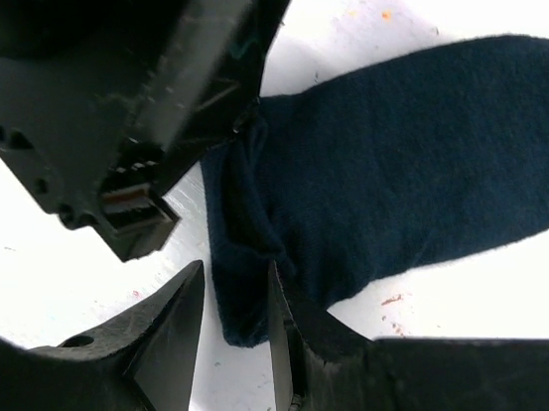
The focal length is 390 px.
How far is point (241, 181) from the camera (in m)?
0.150
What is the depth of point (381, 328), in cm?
16.4
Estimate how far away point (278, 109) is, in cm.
15.3
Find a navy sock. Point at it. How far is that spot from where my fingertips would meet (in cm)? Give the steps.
Where the fingertips would meet: at (234, 271), depth: about 14.9 cm
Navy sock: at (413, 160), depth: about 15.3 cm
Ahead = object depth - fingertip depth = 15.3 - 14.9 = 0.4 cm
Right of the fingertips: about 7.0 cm
Down from the fingertips: about -4.3 cm
Distance = sqrt(ahead^2 + right^2 + down^2) = sqrt(0.4^2 + 7.0^2 + (-4.3)^2) = 8.2 cm
